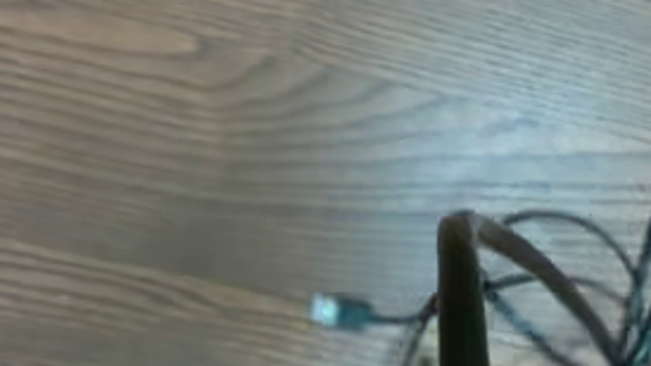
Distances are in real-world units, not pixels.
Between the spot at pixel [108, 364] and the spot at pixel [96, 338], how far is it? 1.5 cm
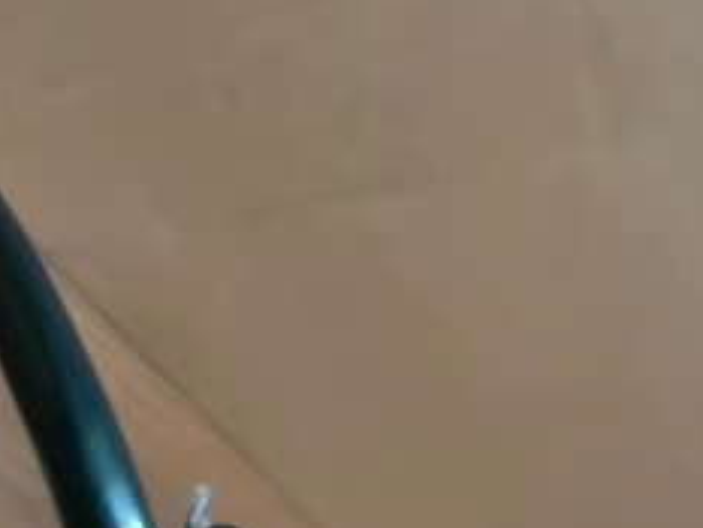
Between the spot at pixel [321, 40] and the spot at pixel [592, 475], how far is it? 46.6 cm
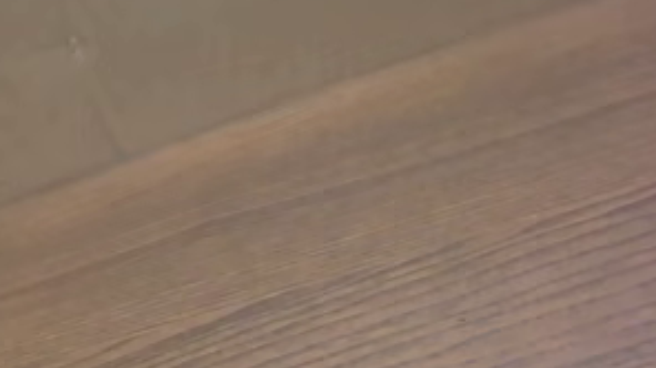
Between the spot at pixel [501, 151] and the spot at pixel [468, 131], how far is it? 3.5 cm
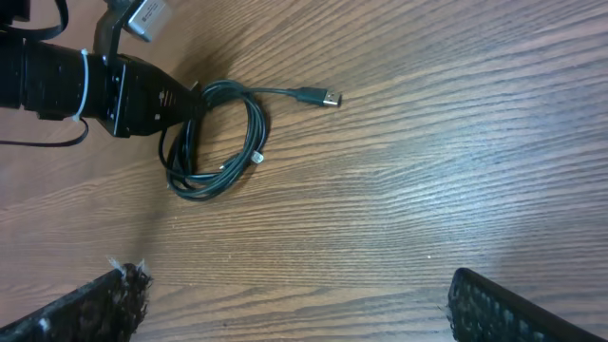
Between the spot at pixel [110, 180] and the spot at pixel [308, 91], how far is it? 35.8 cm
